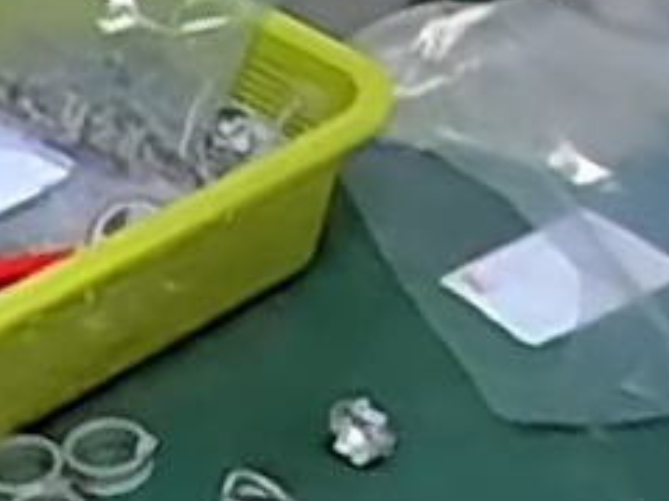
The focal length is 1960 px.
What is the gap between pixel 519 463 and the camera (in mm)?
603

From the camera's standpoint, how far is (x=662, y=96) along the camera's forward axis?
0.749 metres

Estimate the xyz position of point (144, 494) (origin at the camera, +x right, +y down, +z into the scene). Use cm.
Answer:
(-5.7, 7.3, 59.0)

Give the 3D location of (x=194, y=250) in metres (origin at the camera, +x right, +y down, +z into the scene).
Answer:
(-0.044, 0.000, 0.622)

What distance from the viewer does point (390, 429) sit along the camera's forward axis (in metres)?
0.602

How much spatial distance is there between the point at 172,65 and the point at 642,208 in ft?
0.580

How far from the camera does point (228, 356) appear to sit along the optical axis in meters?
0.638

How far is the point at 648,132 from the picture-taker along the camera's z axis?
2.412 feet

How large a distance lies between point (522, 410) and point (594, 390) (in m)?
0.024

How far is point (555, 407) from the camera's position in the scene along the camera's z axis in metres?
0.611

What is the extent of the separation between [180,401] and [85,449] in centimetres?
3.5

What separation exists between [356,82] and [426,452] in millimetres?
132

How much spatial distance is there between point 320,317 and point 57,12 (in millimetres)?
162

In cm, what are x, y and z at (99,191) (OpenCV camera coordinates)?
(-7.7, -1.9, 64.7)

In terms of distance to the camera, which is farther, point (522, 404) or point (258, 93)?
point (258, 93)

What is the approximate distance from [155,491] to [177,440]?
19 mm

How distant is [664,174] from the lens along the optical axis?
28.26 inches

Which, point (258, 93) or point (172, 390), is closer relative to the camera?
point (172, 390)

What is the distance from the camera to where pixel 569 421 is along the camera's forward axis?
0.609m

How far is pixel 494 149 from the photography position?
0.734m
